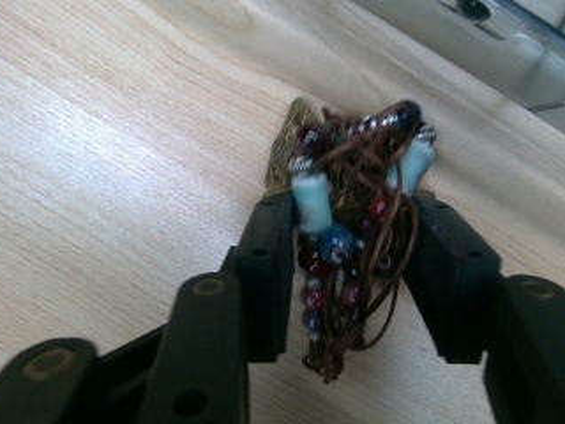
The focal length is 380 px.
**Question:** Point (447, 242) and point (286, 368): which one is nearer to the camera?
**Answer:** point (447, 242)

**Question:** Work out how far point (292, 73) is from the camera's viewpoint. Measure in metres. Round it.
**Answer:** 0.11 meters

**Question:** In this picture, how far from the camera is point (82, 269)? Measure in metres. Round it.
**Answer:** 0.12 meters

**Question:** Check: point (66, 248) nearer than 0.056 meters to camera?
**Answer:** no

